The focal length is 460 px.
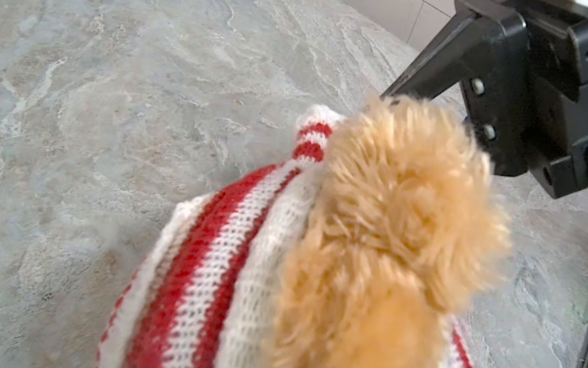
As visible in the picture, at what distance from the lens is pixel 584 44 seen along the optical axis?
0.477ft

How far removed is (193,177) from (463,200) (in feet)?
1.160

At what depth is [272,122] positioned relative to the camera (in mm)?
499

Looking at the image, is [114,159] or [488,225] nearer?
[488,225]

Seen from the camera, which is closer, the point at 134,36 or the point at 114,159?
the point at 114,159

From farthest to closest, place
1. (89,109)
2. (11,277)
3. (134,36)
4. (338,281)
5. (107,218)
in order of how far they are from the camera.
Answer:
1. (134,36)
2. (89,109)
3. (107,218)
4. (11,277)
5. (338,281)

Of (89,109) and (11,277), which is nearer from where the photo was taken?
(11,277)

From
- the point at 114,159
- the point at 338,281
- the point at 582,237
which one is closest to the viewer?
the point at 338,281

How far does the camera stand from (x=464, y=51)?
17.9 cm

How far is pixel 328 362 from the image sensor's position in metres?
0.079

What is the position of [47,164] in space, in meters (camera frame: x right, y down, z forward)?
(-0.201, -0.016, 0.399)

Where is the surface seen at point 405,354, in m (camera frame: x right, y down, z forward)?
(0.020, 0.028, 0.080)

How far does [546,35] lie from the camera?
0.161m

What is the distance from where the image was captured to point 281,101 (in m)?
0.529

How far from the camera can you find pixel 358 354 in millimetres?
79

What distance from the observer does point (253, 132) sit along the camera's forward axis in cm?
48.3

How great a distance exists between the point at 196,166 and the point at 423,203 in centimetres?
36.1

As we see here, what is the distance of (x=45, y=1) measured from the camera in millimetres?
555

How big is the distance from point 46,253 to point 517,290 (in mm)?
395

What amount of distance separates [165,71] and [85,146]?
136mm

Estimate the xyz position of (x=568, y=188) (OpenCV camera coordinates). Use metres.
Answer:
(0.113, 0.002, 0.176)

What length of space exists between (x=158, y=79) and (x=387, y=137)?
0.450 m

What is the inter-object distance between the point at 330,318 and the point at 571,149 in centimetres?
13.6
